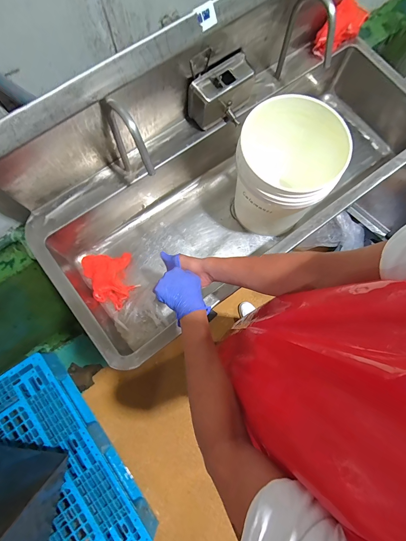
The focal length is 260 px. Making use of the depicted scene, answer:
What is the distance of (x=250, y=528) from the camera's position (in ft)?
0.730

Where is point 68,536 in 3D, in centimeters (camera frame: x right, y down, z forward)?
(-64.7, 128.3, 111.5)

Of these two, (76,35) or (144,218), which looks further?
(144,218)

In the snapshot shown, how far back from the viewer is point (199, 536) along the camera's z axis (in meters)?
1.154

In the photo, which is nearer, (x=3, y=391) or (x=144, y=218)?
(x=144, y=218)

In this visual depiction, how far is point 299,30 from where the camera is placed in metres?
0.968

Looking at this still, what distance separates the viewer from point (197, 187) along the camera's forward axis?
1.077m

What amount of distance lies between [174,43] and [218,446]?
2.794 feet

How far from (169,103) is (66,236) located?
51.0 cm

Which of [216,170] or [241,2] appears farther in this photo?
[216,170]

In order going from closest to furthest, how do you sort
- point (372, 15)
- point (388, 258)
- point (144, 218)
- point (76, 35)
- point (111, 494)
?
point (388, 258) < point (76, 35) < point (144, 218) < point (111, 494) < point (372, 15)

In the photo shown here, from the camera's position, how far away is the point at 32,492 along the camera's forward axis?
3.374 ft

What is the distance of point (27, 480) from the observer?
1065 millimetres

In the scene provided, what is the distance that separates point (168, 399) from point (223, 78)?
146.3 cm

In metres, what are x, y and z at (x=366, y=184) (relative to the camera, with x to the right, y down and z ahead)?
(0.522, -0.267, 0.836)

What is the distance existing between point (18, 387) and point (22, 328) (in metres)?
0.370

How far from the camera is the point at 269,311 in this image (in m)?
0.507

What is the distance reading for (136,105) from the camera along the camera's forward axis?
0.741 m

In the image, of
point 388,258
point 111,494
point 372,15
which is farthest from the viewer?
point 372,15

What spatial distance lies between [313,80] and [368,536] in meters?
1.428

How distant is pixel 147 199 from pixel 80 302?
19.00 inches

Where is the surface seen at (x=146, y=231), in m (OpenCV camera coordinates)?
(-0.206, -0.137, 0.980)

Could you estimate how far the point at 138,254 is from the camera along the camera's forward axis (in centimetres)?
94.5
